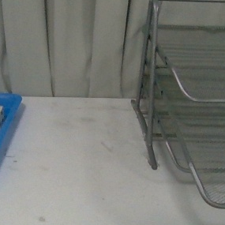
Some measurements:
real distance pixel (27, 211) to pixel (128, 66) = 0.41 m
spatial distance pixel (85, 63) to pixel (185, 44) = 0.22 m
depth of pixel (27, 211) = 0.43 m
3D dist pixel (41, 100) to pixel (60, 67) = 0.11 m
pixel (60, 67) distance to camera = 0.72 m
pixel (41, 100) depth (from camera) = 0.77 m
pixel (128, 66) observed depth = 0.72 m
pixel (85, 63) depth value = 0.74 m
